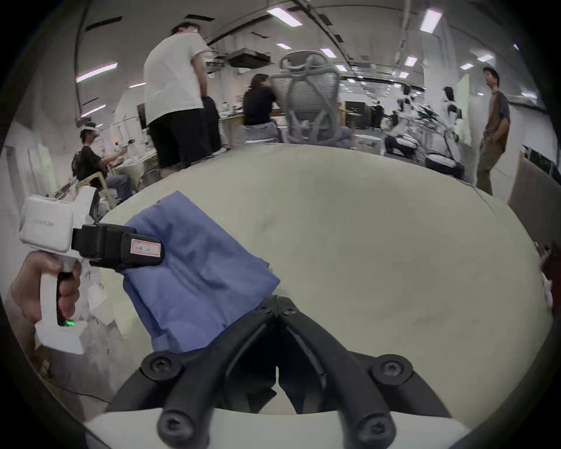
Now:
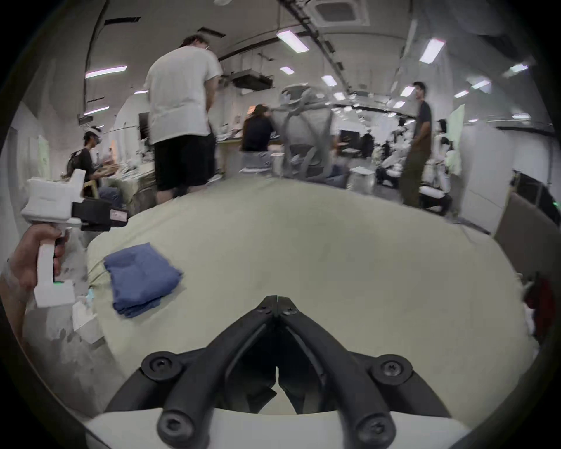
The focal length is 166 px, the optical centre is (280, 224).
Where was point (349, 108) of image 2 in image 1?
[352, 80]
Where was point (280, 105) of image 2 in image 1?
[282, 71]
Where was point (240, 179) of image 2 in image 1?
[244, 148]
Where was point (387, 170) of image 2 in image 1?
[397, 139]
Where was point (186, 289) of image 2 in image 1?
hidden
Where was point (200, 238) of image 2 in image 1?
[205, 198]
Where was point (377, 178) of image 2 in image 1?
[387, 147]
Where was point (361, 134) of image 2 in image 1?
[367, 105]
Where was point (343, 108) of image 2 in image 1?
[346, 80]
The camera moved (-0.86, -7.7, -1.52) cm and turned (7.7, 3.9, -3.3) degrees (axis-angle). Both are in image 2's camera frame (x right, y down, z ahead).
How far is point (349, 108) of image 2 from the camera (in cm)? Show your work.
In image 1: (352, 80)
Lens distortion: too large to triangulate
Depth by eye ≈ 578.1 cm
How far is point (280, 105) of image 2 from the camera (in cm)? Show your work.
In image 1: (282, 71)
Lens distortion: too large to triangulate
Depth by eye ≈ 93.2 cm
